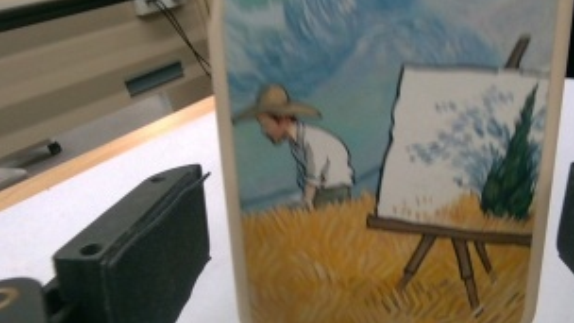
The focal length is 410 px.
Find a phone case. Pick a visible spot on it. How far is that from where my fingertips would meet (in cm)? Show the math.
Where the fingertips would meet: at (376, 181), depth ≈ 11.2 cm
Phone case: at (389, 33), depth ≈ 7.4 cm
Ahead = object depth - fingertip depth = 7.4 - 11.2 = -3.8 cm
Right of the fingertips ≈ -0.1 cm
Down from the fingertips ≈ -2.9 cm
Total distance = sqrt(ahead^2 + right^2 + down^2) = sqrt((-3.8)^2 + (-0.1)^2 + (-2.9)^2) = 4.8 cm
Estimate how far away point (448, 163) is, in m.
0.081
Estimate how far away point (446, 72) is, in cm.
7.6
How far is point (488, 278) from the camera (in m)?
0.095
